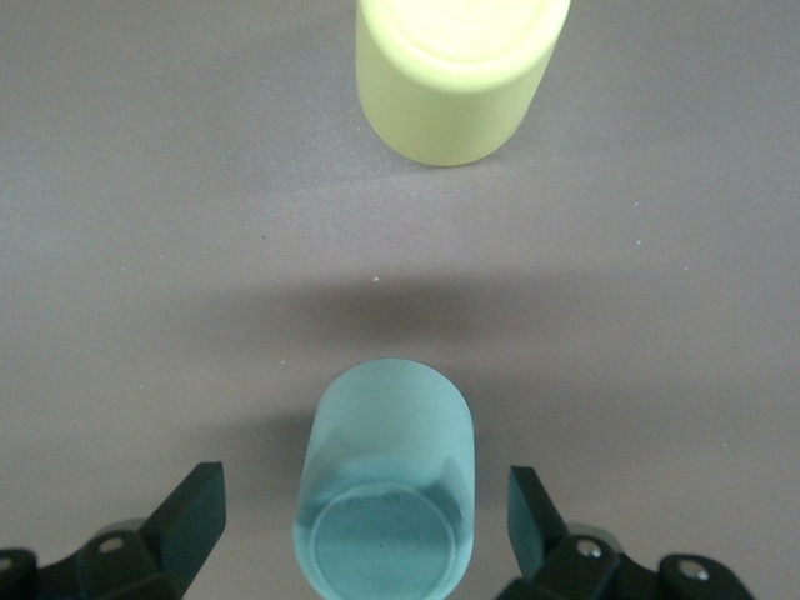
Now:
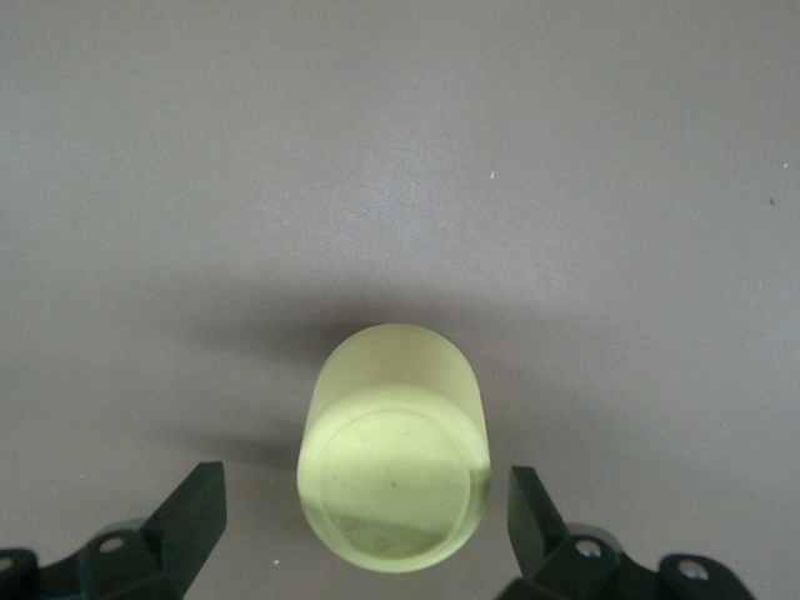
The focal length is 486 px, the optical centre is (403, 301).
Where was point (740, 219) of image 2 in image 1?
out of view
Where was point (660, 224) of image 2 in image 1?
out of view
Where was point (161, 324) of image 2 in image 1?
[181, 71]
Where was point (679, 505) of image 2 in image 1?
[772, 81]
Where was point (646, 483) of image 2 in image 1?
[729, 69]
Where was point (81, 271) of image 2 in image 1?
[84, 44]
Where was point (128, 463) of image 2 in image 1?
[198, 226]
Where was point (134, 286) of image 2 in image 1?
[141, 41]
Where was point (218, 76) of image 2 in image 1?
out of view
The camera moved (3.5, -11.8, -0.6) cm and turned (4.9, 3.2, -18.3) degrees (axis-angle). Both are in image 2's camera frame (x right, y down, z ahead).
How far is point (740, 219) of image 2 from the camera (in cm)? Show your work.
Same point in image 1: out of view, so can't triangulate
Depth by eye ≈ 21.6 cm
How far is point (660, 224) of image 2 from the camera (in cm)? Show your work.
Same point in image 1: out of view, so can't triangulate
Depth by eye ≈ 21.5 cm
